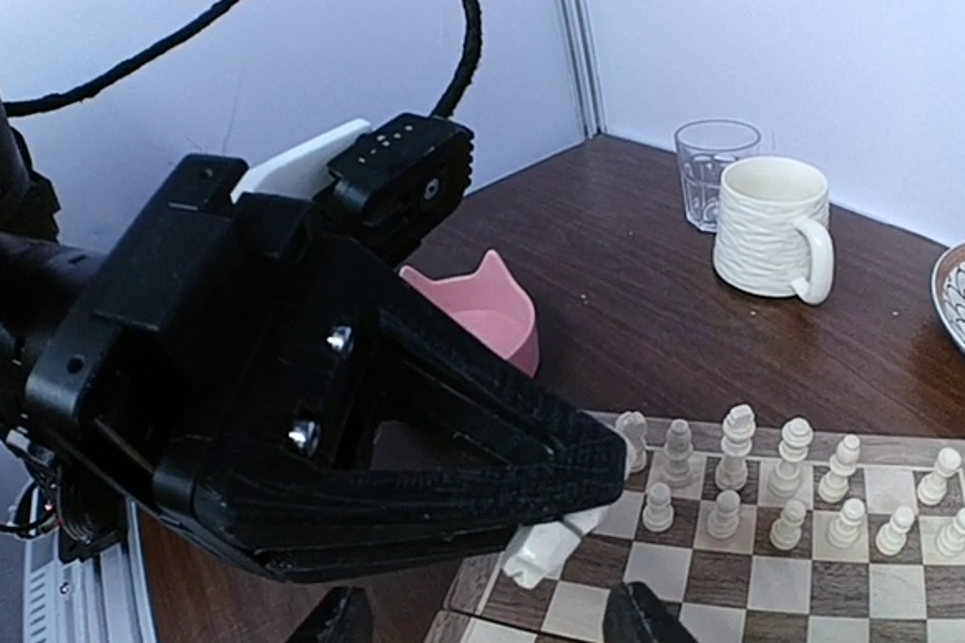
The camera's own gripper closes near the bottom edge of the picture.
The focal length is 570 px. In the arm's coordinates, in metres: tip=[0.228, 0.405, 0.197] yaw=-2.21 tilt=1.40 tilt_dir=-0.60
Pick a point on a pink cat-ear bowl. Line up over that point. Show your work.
Pink cat-ear bowl: at (480, 309)
Going straight down, the gripper lands: below the picture
Error right in the picture: about -0.040 m
Error up in the picture: about 0.347 m
Picture right, in the arm's axes = (cos(yaw), sin(yaw)) = (cos(-2.21), sin(-2.21)) = (-0.597, -0.803)
Picture up, in the arm's axes = (-sin(yaw), cos(yaw)) = (0.803, -0.597)
Move = error right * picture right + error up * picture up = -0.040 * (-0.597, -0.803) + 0.347 * (0.803, -0.597) = (0.303, -0.175) m
Goal = tip + move = (0.228, 0.405) + (0.303, -0.175) = (0.531, 0.230) m
Distance to move = sqrt(0.303^2 + (-0.175)^2) = 0.350 m
Lined up before moving (within 0.02 m)? 0.350 >= 0.02, so no
